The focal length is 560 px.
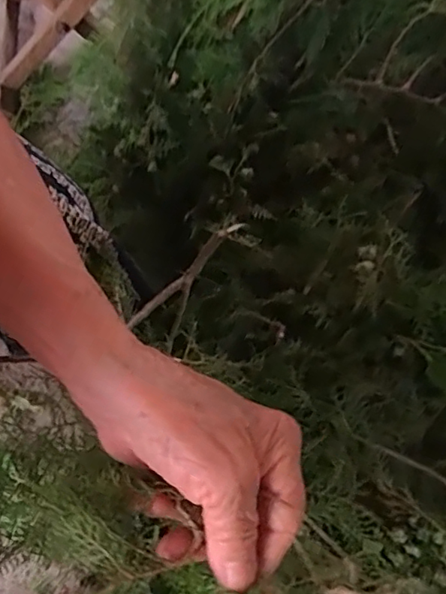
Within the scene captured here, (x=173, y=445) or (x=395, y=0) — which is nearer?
(x=173, y=445)

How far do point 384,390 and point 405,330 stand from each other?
0.213ft

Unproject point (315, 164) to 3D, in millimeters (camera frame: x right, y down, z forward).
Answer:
(106, -154, 727)

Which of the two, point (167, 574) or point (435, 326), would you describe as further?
point (435, 326)

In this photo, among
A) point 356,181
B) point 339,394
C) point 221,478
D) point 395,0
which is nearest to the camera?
point 221,478

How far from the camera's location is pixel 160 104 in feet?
2.569

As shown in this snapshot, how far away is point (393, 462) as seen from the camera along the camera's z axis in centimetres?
50.3

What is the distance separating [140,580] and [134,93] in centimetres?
70.8

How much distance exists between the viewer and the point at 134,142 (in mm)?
803

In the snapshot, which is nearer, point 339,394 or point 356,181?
point 339,394

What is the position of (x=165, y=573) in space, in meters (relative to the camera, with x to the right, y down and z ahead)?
(-0.025, 0.122, 0.234)

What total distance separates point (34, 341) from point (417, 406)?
0.399 meters

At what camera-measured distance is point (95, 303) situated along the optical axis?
255 millimetres

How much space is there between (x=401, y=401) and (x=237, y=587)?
34.9 centimetres

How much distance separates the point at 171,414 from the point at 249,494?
48mm

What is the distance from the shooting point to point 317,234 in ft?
2.022

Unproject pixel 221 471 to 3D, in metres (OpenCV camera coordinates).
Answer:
(-0.001, 0.071, 0.224)

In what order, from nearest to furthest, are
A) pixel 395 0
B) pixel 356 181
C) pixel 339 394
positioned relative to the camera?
pixel 339 394 < pixel 395 0 < pixel 356 181

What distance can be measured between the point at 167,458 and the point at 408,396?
0.375 metres

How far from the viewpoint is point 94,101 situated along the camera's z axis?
33.41 inches

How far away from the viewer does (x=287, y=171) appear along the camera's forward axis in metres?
0.732

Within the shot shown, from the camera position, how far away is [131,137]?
0.803 m

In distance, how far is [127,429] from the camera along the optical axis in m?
0.238
